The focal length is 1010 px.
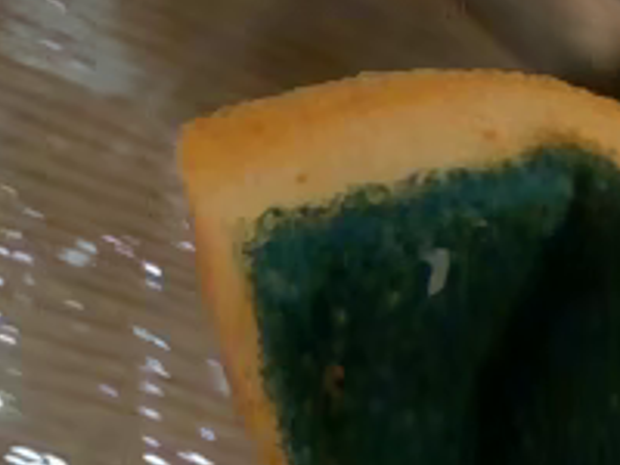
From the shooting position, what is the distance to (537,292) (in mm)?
73

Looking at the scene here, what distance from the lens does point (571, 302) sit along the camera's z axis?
2.88 inches

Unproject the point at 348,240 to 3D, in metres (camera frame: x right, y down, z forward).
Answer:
(0.003, 0.000, 0.069)

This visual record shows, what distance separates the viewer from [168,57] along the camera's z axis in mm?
179

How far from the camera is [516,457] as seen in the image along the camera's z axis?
0.076 meters

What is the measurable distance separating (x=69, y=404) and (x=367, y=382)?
131 mm

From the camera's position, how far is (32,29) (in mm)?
175

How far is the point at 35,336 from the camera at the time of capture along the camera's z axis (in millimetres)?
187

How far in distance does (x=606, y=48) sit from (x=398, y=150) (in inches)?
5.13

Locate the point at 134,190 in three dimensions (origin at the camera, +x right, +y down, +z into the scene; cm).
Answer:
(-3.0, -0.8, 18.4)

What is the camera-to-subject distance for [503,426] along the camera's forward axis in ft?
0.247

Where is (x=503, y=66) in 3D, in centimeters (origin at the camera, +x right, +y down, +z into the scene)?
(3.7, -3.2, 18.8)

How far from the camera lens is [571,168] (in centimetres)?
7.2

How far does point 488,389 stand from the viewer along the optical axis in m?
0.075

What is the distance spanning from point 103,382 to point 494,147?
0.132 m

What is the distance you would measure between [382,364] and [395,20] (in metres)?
0.123
